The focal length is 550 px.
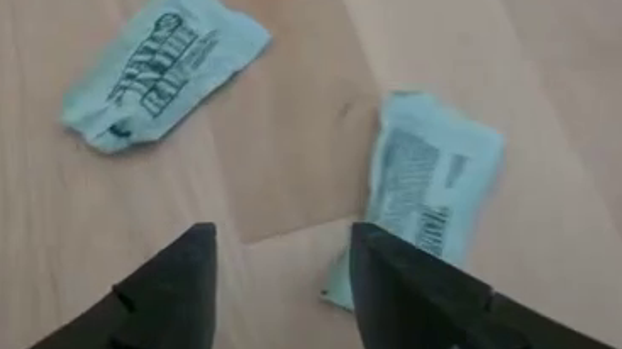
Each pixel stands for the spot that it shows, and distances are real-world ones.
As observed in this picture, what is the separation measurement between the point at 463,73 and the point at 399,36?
22 mm

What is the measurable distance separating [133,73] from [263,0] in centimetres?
4.5

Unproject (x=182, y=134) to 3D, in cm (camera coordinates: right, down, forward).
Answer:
(-3.6, -1.1, 15.1)

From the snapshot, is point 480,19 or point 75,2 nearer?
point 75,2

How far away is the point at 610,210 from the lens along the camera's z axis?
16.7 centimetres

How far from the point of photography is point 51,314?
13.1cm

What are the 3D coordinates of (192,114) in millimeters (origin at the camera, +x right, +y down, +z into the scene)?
(-34, -17, 153)

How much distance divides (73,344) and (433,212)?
116 millimetres

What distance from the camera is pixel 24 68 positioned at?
0.466ft

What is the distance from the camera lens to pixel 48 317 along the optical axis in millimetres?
131

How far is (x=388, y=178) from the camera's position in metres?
0.157

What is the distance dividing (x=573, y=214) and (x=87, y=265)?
5.26 inches

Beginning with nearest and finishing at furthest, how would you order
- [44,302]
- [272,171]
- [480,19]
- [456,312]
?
[456,312] < [44,302] < [272,171] < [480,19]

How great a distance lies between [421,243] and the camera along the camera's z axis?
0.504 ft

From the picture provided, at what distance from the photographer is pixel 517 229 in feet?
0.529

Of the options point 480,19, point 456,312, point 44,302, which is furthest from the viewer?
point 480,19

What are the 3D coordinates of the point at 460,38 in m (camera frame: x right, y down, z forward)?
(0.044, -0.042, 0.174)

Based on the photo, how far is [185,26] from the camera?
15.3cm

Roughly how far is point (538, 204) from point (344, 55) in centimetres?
6.8

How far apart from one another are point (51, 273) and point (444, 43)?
131 millimetres

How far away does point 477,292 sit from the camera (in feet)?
0.263

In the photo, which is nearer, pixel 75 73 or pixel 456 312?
pixel 456 312

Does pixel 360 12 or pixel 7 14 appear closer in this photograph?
pixel 7 14
